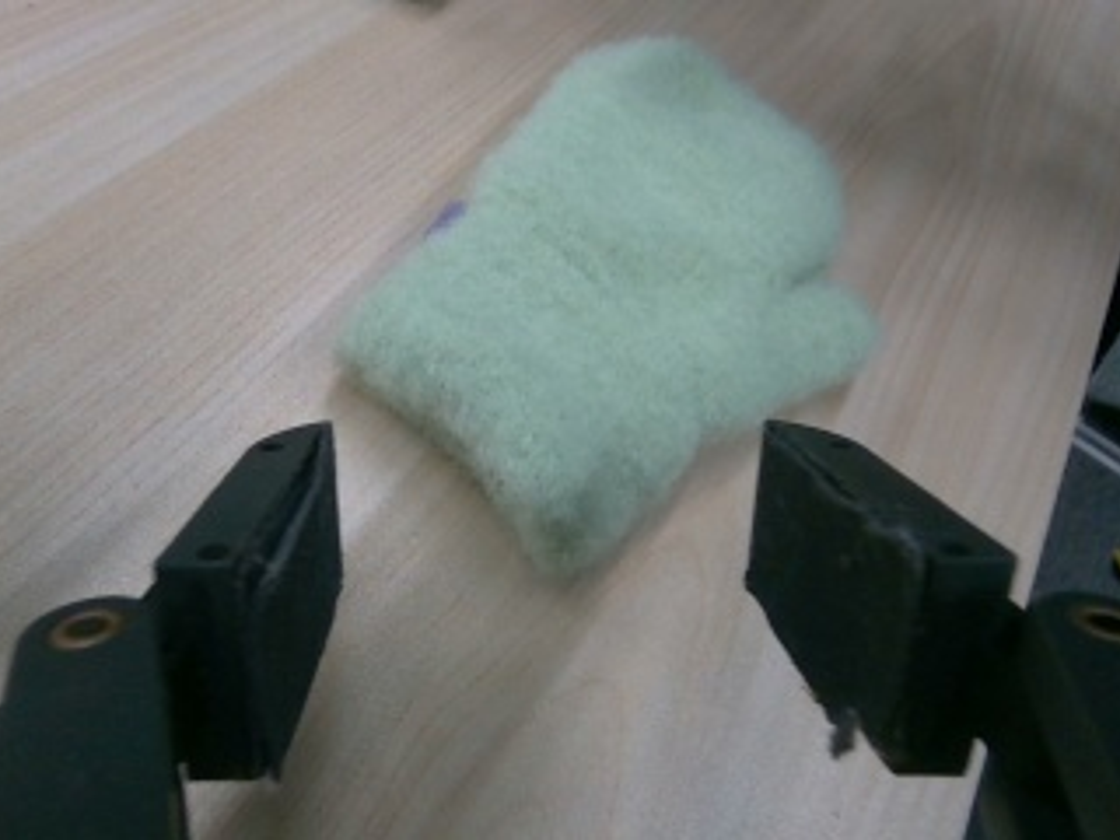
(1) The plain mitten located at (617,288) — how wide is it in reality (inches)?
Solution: approximately 2.6 inches
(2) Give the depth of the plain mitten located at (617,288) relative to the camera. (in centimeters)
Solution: approximately 13.1 centimeters
